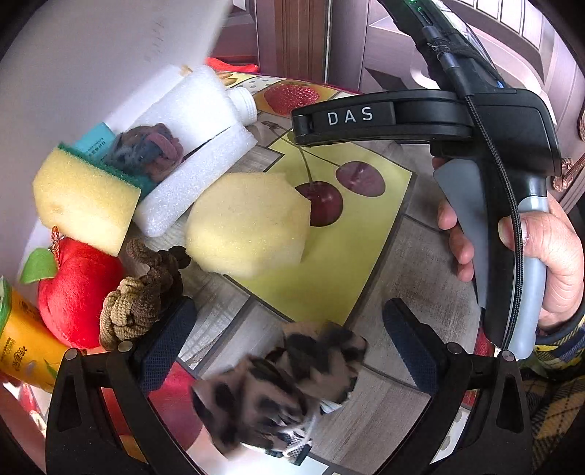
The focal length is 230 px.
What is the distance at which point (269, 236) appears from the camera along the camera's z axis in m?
0.098

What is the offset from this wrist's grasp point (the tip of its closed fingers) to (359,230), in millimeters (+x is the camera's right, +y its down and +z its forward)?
(45, -40, 6)

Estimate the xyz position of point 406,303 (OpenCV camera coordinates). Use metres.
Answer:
(0.066, 0.036, 0.110)

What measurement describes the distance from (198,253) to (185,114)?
0.099m

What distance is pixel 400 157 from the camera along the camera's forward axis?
18.1 centimetres

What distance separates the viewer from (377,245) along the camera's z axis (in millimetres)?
131

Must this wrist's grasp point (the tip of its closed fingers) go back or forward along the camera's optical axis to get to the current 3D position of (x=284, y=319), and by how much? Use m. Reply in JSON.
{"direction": "back", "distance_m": 0.022}

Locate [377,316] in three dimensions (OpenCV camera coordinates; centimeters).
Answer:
(4.7, 4.1, 10.8)

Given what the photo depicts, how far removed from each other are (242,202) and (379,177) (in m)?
0.114

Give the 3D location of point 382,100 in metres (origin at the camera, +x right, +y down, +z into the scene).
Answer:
(0.036, -0.053, 0.069)

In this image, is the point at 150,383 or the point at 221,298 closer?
the point at 150,383

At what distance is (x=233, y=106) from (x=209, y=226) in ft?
0.312

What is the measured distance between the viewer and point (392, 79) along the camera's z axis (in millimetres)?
396

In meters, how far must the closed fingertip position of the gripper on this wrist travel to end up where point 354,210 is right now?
0.072

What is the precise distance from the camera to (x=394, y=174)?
16.7 centimetres

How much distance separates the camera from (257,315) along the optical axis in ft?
0.361

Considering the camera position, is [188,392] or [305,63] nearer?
[188,392]

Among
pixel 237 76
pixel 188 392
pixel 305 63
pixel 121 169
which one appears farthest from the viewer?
pixel 305 63

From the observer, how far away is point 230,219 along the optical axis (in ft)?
0.339

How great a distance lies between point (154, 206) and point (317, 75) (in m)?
0.448

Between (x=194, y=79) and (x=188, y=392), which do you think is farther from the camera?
(x=194, y=79)

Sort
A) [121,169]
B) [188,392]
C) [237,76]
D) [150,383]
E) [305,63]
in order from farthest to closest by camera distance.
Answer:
1. [305,63]
2. [237,76]
3. [121,169]
4. [188,392]
5. [150,383]

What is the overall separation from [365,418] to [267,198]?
0.122 m

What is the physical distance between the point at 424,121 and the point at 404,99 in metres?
0.011

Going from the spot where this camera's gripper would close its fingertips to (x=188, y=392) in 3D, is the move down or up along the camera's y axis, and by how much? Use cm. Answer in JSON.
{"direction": "down", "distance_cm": 4.3}

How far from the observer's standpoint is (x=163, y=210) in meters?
0.107

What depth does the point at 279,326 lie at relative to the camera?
10.7 centimetres
